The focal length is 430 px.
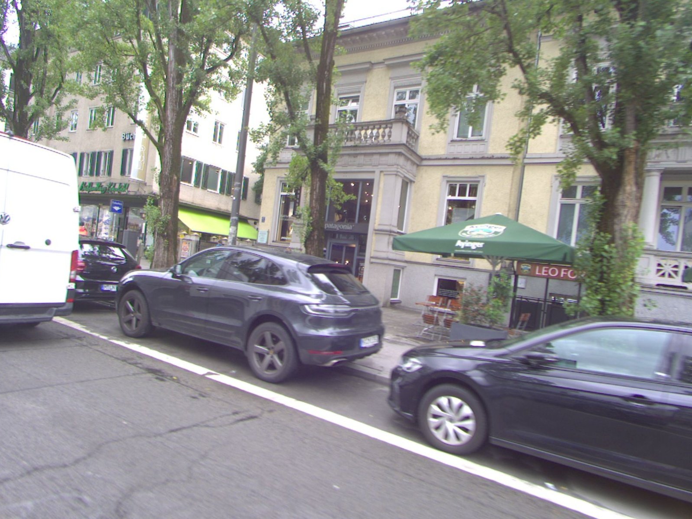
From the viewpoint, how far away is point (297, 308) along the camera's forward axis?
5124 mm

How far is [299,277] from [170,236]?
1056 centimetres

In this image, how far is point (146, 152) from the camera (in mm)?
25517

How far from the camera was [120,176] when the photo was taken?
27187mm

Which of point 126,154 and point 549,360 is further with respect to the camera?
point 126,154

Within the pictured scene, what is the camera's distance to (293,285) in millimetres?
5379

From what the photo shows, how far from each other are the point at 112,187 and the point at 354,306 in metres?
27.4

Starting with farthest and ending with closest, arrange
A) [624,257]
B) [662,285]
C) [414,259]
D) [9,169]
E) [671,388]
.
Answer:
[414,259], [662,285], [624,257], [9,169], [671,388]

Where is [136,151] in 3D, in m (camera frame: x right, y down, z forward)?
(-12.27, -6.09, 25.01)

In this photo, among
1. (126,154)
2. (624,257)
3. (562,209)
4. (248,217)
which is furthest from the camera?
(248,217)

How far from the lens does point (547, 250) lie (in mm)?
7691

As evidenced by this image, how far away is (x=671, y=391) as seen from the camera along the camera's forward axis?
3.15 meters

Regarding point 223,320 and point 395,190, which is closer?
point 223,320

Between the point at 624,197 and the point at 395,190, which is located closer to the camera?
the point at 624,197

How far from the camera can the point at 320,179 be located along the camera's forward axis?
434 inches

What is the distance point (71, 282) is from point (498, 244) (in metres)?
7.15

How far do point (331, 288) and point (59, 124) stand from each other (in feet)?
65.4

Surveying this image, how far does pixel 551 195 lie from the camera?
1425cm

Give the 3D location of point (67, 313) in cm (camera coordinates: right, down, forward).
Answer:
(-379, 71, 575)

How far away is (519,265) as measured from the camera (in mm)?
13051

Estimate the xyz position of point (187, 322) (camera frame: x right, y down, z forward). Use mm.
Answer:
(-2258, 865, 6034)

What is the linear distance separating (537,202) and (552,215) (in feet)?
2.04

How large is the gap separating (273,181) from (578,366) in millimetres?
18431
